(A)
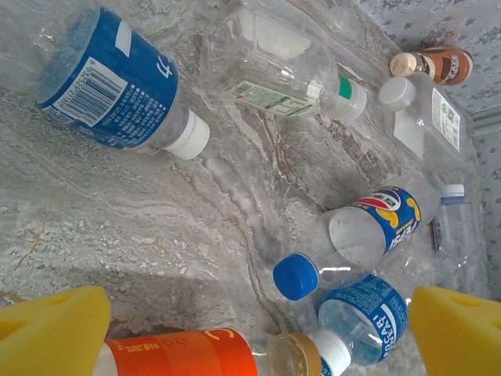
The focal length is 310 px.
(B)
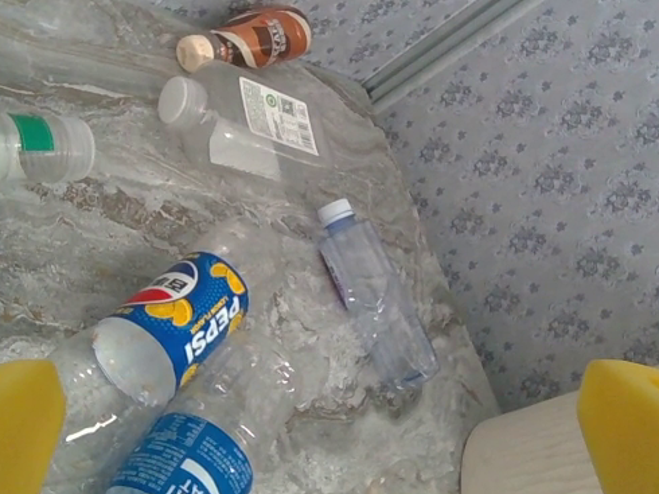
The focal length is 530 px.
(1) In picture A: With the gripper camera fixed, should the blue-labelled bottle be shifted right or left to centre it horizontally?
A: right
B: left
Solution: A
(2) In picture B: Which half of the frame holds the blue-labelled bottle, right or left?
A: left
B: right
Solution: A
